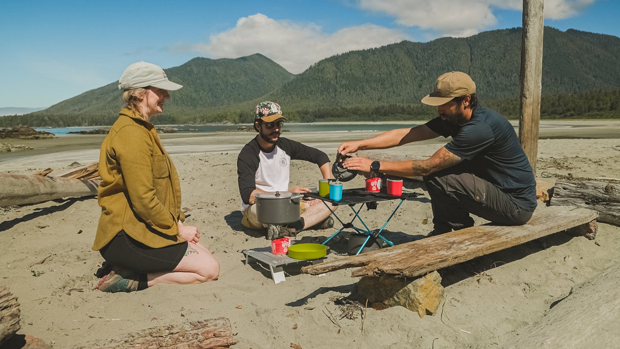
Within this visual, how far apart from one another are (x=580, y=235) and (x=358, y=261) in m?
3.39

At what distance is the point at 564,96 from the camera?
6432 centimetres

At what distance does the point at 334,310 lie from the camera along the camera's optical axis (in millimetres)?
3257

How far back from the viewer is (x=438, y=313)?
314 cm

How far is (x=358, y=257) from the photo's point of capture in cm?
319

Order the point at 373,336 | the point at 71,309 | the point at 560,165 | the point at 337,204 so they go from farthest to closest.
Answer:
the point at 560,165 > the point at 337,204 > the point at 71,309 > the point at 373,336

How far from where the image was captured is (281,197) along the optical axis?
4.50 meters

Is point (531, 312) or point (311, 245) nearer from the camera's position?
point (531, 312)

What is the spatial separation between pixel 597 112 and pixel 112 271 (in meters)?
53.6

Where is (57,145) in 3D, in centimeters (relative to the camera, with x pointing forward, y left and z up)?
(2224, 1314, 149)

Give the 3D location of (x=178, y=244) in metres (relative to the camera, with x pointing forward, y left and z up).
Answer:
(3.90, 1.20, -0.64)

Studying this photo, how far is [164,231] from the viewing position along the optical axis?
3.73 metres

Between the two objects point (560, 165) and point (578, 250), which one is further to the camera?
point (560, 165)

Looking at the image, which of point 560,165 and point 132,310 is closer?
point 132,310

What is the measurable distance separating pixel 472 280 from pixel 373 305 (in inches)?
41.6

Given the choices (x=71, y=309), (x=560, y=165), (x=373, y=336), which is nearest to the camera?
(x=373, y=336)

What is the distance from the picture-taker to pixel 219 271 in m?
4.30

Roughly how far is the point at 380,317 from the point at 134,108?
8.64 feet

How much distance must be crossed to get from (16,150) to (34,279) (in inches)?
750

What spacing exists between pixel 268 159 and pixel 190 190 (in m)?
3.12

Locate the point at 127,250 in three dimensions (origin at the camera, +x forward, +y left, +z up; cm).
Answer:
(363, 155, -65)

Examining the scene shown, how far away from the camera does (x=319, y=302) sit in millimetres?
3422

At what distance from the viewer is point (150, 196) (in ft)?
11.5
